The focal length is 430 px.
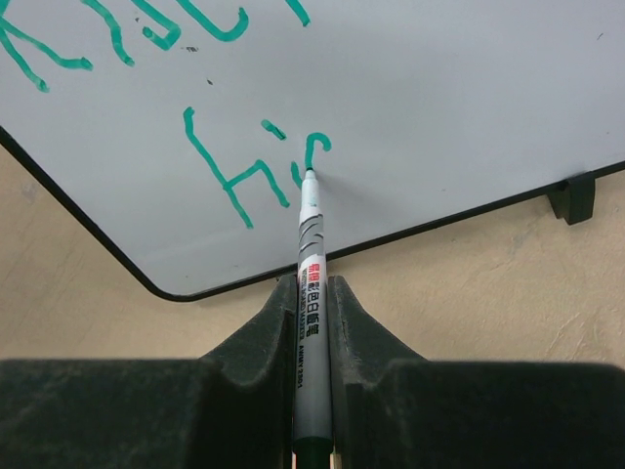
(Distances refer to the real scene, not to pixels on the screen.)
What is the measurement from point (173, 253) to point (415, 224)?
13.1 cm

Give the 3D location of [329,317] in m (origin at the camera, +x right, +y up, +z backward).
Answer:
(0.004, -0.020, -0.102)

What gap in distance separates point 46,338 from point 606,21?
35.7 centimetres

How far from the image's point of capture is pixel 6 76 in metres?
0.160

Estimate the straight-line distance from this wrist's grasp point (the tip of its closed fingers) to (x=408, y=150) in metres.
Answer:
0.085

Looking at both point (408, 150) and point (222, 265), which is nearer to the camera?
point (408, 150)

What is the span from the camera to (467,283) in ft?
0.809

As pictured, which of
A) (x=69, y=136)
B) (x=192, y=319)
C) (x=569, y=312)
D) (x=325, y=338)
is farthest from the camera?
(x=192, y=319)

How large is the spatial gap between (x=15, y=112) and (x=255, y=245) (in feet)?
0.391

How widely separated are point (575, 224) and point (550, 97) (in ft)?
0.307

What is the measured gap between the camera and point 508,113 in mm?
186

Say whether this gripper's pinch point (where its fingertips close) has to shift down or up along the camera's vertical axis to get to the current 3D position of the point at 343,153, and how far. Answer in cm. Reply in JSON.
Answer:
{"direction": "up", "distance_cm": 5.5}

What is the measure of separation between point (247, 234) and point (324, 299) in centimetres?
11.6

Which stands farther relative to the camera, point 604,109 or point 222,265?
point 222,265

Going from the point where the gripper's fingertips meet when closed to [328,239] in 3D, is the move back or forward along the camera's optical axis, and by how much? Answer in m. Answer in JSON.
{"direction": "forward", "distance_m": 0.080}

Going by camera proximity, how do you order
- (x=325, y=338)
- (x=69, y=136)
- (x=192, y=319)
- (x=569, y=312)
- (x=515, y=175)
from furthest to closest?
(x=192, y=319) > (x=569, y=312) > (x=515, y=175) > (x=69, y=136) > (x=325, y=338)

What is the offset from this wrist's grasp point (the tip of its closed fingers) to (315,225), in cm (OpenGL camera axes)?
(0.1, 2.1, -1.7)

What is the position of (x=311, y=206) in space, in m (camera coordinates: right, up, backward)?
(-0.001, 0.011, -0.175)

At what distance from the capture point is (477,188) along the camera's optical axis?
0.697 feet

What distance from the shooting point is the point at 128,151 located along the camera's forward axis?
0.185 m

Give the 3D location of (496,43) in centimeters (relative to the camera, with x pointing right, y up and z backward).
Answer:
(7.2, 7.5, -16.5)

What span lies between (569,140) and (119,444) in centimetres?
22.2

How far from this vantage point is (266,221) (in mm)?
218

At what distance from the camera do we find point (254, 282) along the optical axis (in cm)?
25.0

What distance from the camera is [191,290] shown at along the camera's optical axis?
24.8 cm

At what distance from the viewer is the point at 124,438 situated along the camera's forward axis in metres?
0.031
